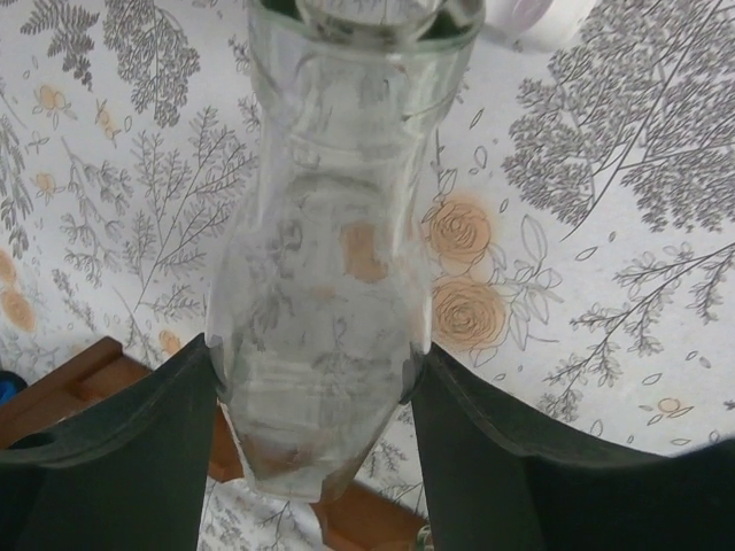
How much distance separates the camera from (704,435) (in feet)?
0.718

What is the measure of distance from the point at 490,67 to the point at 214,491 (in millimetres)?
353

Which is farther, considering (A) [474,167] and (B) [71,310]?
(B) [71,310]

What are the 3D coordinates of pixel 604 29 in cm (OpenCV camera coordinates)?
(7.9, -8.3, 17.2)

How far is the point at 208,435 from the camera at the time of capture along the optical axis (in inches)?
4.71

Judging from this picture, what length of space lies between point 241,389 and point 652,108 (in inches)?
6.49

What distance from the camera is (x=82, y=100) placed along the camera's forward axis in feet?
0.864

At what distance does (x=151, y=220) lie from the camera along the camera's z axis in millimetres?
282

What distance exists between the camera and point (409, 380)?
5.19 inches

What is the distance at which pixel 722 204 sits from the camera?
182 mm

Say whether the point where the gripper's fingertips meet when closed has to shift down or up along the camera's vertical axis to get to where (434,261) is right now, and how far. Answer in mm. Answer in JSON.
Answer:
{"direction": "up", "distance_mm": 27}

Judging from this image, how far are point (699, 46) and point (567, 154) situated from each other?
0.049 m

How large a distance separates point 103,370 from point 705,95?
357 mm

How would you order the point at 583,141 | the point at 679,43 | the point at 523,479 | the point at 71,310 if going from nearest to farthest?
the point at 523,479, the point at 679,43, the point at 583,141, the point at 71,310

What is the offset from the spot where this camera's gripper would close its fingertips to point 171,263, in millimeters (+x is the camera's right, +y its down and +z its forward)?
(-104, -28, 142)

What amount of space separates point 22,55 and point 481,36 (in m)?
0.255

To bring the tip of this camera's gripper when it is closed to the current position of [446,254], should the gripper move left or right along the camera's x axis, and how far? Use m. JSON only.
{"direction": "right", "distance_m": 0.050}

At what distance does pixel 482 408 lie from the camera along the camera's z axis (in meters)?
0.091

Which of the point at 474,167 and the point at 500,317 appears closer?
the point at 474,167

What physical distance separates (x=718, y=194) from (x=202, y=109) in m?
0.218

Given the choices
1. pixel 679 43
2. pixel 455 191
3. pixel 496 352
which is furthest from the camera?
pixel 496 352

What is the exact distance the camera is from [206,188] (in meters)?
0.258

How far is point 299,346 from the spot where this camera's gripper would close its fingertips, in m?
0.023

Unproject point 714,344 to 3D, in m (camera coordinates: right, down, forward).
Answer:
(0.135, 0.027, 0.202)

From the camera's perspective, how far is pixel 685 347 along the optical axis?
0.206 meters

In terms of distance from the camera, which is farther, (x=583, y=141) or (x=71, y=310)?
(x=71, y=310)

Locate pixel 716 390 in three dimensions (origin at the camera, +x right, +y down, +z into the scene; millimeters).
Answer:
(140, 47, 210)
